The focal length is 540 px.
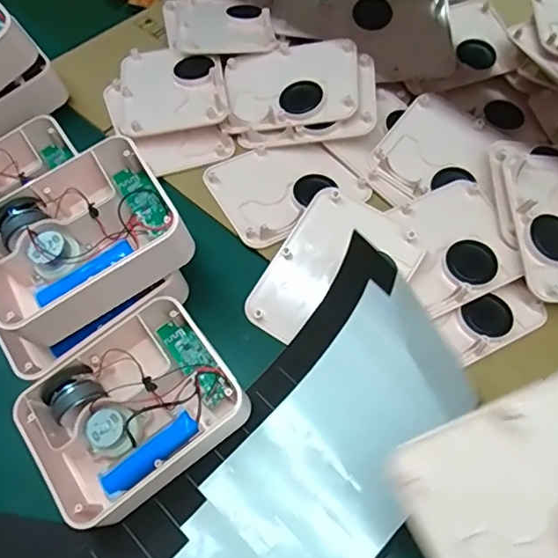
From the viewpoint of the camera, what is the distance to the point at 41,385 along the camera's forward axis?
1.146ft

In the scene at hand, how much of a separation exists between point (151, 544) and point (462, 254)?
0.991ft

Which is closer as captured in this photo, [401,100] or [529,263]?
[529,263]

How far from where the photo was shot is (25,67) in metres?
0.44

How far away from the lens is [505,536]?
0.24 m

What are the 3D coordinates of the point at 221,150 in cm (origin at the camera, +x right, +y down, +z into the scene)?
(-5.2, -11.5, 48.3)

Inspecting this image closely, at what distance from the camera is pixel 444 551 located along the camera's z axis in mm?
248

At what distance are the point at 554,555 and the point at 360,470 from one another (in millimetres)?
142

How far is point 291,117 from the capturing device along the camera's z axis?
474 millimetres

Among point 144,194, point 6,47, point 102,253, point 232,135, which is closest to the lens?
point 102,253

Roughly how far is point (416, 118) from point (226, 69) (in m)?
0.19

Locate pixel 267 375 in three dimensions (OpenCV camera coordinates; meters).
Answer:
(-0.009, 0.071, 0.392)

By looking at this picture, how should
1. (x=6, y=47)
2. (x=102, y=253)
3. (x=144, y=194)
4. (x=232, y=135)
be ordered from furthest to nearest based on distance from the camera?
(x=232, y=135), (x=6, y=47), (x=144, y=194), (x=102, y=253)

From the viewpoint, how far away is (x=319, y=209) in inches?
16.91

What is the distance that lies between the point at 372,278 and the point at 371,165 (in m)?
0.15

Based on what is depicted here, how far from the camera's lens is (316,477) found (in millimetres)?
363

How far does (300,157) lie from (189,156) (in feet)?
0.33

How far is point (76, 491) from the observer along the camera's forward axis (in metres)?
0.33

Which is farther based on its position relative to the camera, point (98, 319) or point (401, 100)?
point (401, 100)

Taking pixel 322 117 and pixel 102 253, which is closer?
pixel 102 253

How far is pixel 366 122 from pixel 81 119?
10.76 inches

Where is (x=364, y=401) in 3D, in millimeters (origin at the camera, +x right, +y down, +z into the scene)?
(59, 84, 369)

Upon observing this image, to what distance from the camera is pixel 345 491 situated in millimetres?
358
